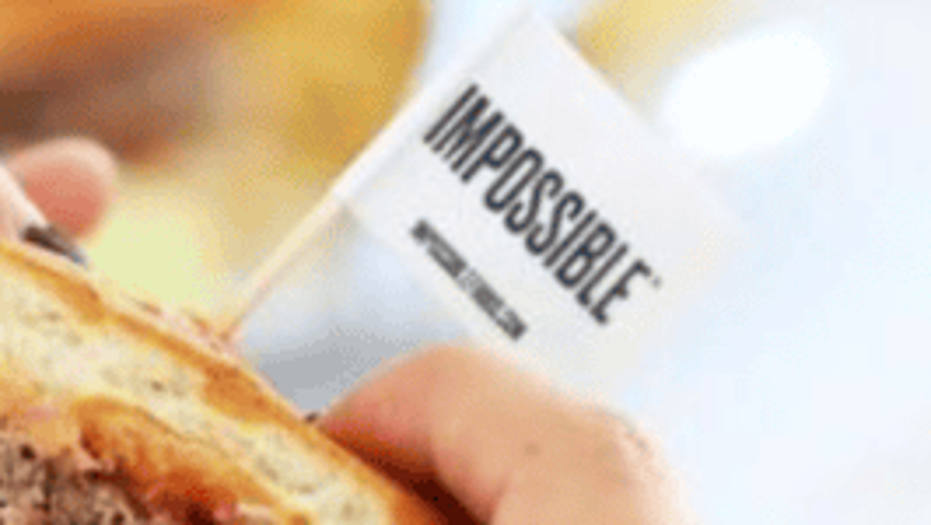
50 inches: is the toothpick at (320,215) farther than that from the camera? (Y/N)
N.

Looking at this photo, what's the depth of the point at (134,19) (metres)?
0.920

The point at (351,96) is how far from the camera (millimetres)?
900

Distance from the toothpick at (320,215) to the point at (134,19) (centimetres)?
37.3

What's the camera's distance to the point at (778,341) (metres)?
0.839

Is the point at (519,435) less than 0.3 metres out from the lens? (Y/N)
N.

